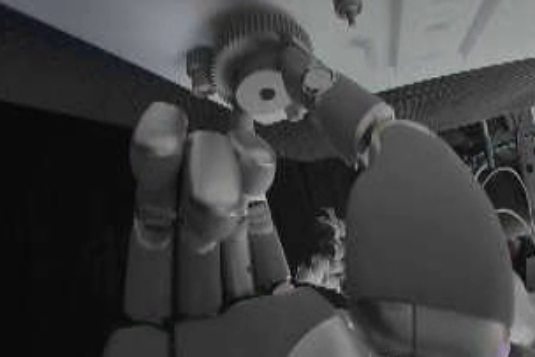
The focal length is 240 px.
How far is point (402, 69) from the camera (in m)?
0.204
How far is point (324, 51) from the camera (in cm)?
16.5
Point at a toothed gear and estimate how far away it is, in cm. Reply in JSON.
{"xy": [247, 36], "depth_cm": 11.2}
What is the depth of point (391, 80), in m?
0.225
